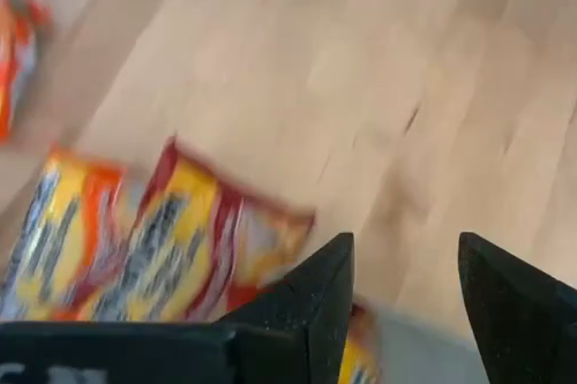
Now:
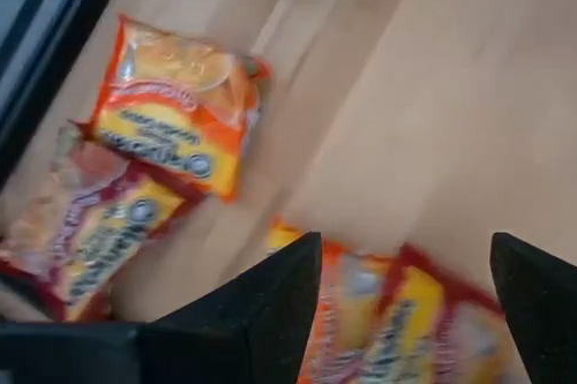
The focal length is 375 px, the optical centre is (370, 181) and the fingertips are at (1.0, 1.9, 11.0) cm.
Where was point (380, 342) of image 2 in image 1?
[145, 230]
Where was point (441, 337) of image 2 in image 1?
[219, 232]
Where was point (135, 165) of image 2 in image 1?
out of view
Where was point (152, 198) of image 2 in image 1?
out of view
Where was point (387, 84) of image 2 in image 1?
[178, 27]
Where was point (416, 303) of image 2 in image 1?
[189, 200]
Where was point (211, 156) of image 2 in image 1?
out of view
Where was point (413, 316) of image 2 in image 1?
[187, 212]
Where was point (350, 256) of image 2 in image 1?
[137, 181]
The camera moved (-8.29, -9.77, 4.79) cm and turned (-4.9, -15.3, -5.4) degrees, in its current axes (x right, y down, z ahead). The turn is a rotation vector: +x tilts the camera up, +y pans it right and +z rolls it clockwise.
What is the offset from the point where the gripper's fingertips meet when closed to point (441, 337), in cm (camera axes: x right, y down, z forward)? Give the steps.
Same point in image 1: (219, 232)
Lens distortion: small
Corrected for the turn = (219, 232) rotated by (4.9, 15.3, 5.4) degrees = (325, 188)
Disparity in y = 188 - 337 = -149 px
Pixels from centre = 188 - 181 = 7 px
Depth = (focal length * move down - pixels from centre * move ahead) / disparity = (375 * (-9.77) - 7 * 4.79) / (-149) = (-3663.75 - 33.53) / (-149) = -3697.28 / (-149) = 24.8 cm
Right of the camera = (x - centre x) * depth / focal length = (441 - 370) * 24.8 / 375 = 4.7 cm
Down from the camera = (y - centre y) * depth / focal length = (337 - 181) * 24.8 / 375 = 10.3 cm
Offset = (right, down, depth) - fingertips = (4.7, 10.3, 24.8) - (1.0, 1.9, 11.0) = (3.7, 8.4, 13.8) cm
Between the fingers? no
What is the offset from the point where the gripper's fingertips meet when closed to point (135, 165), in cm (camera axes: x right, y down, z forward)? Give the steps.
Same point in image 1: out of view, so can't triangulate
Estimated depth ~ 29.2 cm
Right of the camera ~ -18.5 cm
Down from the camera ~ -1.3 cm
Offset = (right, down, depth) - fingertips = (-18.5, -1.3, 29.2) - (1.0, 1.9, 11.0) = (-19.5, -3.2, 18.2) cm
Between the fingers? no
